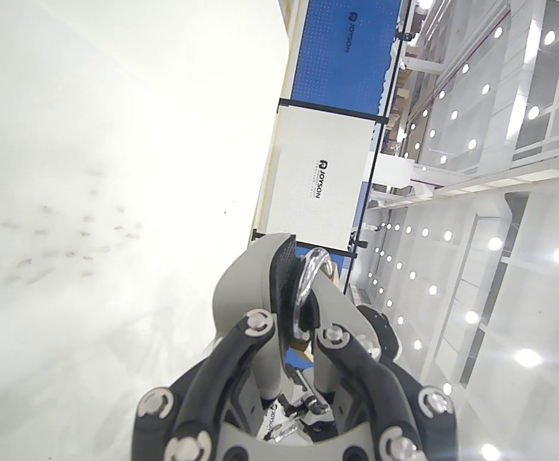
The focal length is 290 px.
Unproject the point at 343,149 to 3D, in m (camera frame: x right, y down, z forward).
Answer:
(0.665, -0.844, 3.016)

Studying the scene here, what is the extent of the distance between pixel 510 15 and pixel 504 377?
995.9 cm

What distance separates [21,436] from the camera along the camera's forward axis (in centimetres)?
17.0

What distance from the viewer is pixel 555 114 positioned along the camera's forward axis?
6.086 meters

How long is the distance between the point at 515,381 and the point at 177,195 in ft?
30.956

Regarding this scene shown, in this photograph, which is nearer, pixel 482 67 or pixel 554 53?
pixel 554 53

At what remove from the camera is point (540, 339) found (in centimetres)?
587.8

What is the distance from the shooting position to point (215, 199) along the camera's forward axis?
412 mm

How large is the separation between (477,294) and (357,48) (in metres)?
8.192

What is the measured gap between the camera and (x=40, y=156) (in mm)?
157

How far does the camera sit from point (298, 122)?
10.246 ft

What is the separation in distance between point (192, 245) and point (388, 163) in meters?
10.755

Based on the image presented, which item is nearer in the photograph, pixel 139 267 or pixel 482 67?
pixel 139 267

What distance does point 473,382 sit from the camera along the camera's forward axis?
7512 millimetres

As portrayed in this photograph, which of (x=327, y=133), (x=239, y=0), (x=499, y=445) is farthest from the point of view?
(x=499, y=445)

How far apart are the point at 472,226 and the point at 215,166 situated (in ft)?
34.124

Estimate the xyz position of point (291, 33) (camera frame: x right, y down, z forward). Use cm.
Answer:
(12.1, -199.1, 302.7)

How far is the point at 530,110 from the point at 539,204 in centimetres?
246.1

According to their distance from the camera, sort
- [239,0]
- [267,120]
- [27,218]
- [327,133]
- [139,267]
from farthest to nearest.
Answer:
[327,133] > [267,120] > [239,0] > [139,267] > [27,218]

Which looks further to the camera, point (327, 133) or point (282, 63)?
point (327, 133)

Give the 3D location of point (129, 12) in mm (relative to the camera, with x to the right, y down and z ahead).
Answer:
(-96, -139, 193)

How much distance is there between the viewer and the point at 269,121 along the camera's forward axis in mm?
572

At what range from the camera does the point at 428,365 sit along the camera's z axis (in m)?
8.665
